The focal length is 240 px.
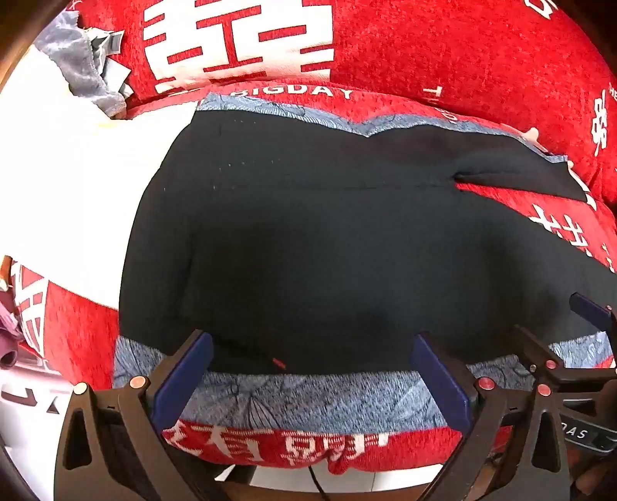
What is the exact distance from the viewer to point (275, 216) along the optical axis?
192mm

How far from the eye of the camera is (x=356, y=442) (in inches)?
5.60

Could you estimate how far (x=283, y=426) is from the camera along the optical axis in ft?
0.463

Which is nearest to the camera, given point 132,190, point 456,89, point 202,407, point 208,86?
point 202,407

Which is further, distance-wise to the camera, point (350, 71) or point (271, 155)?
point (350, 71)

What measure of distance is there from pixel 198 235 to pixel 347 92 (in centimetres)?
32.9

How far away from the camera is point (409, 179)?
217 millimetres

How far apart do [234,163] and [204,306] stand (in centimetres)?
14.0

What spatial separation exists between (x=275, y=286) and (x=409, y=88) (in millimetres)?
411

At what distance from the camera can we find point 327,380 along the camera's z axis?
5.89 inches

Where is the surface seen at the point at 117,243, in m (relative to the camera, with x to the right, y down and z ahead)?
(-0.187, -0.018, 0.174)

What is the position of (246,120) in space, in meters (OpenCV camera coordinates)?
(-0.075, -0.169, 0.241)

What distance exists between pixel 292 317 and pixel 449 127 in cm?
36.7

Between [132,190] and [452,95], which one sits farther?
[452,95]

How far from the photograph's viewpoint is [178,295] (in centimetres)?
16.2

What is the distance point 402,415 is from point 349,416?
0.040 meters

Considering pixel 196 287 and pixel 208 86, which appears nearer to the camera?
pixel 196 287

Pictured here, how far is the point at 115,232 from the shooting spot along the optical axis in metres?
0.179

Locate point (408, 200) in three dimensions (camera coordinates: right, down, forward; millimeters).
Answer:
(91, -58, 203)

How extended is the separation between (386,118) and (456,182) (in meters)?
0.136

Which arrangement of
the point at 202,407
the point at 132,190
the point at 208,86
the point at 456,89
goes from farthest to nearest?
1. the point at 208,86
2. the point at 456,89
3. the point at 132,190
4. the point at 202,407

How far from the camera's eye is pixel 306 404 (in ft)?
0.476

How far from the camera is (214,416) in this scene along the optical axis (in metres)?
0.140
